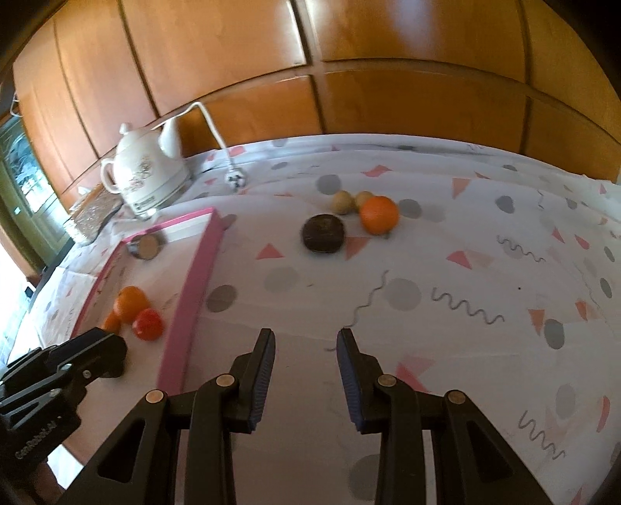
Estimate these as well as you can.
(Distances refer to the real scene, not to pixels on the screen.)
From the point at (448, 285) to the point at (288, 281) it is 0.139m.
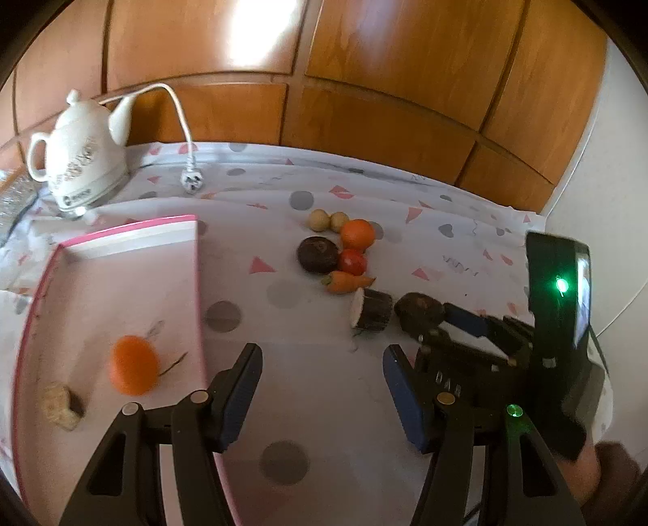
From the point at (149, 111) to the point at (298, 456) it is 0.540m.
